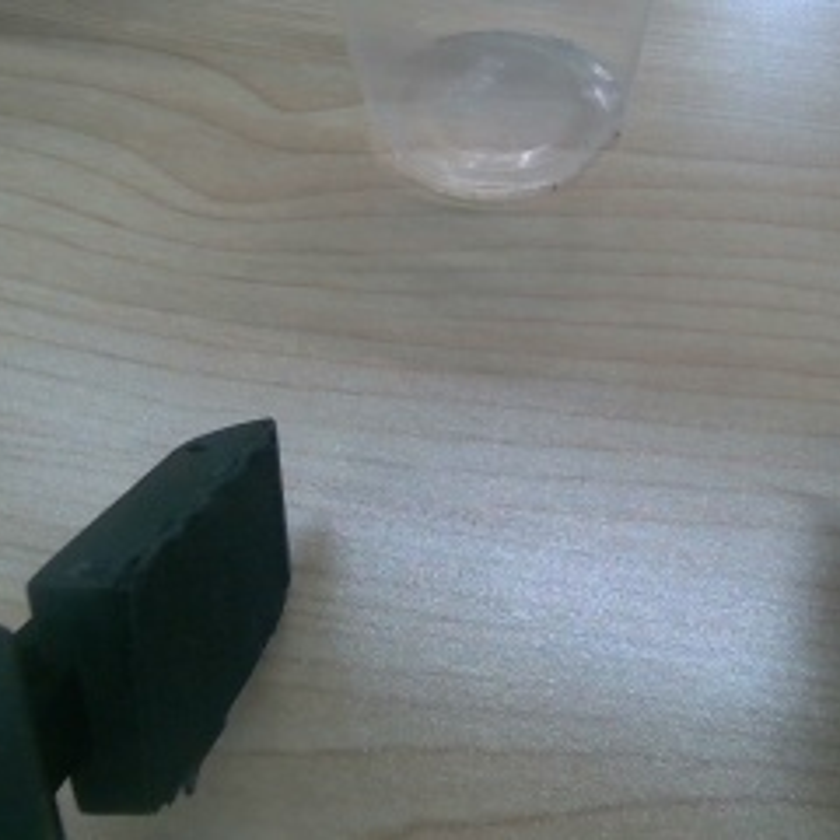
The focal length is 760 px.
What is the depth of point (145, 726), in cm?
6.2
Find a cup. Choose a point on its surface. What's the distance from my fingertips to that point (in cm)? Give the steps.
Where the fingertips would meet: at (576, 477), depth ≈ 11.2 cm
Cup: at (495, 78), depth ≈ 15.1 cm
Forward = object depth - fingertip depth = 15.1 - 11.2 = 3.9 cm
Right of the fingertips ≈ -1.3 cm
Down from the fingertips ≈ -7.7 cm
Total distance = sqrt(forward^2 + right^2 + down^2) = sqrt(3.9^2 + (-1.3)^2 + (-7.7)^2) = 8.7 cm
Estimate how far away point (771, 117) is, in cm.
14.7
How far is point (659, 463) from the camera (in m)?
0.112
